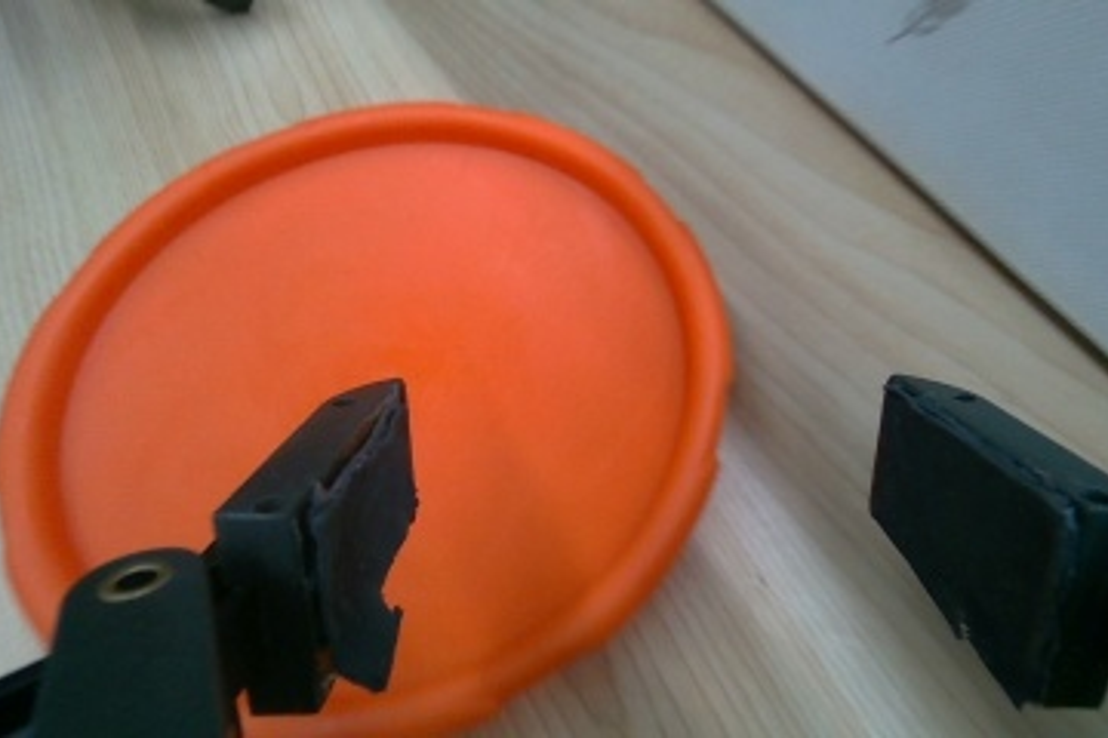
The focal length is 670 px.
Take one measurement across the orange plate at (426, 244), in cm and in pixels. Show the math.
True span ≈ 15.3 cm
Edges: (1, 419), (718, 419)
Span in the image = 718 - 1 = 717 px
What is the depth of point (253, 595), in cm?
6.5
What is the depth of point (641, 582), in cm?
12.0
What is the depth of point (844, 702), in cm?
12.3
